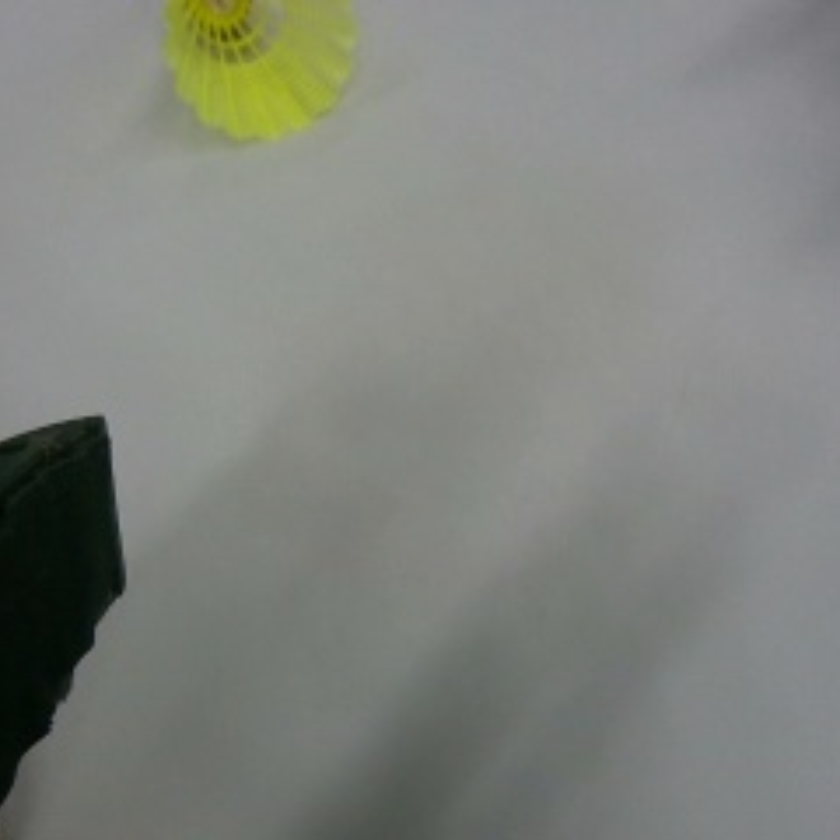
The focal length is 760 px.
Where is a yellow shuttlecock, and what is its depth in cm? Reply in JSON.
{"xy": [257, 50], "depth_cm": 27.5}
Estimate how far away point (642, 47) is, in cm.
29.1
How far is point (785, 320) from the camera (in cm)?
23.7
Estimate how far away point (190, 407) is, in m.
0.225
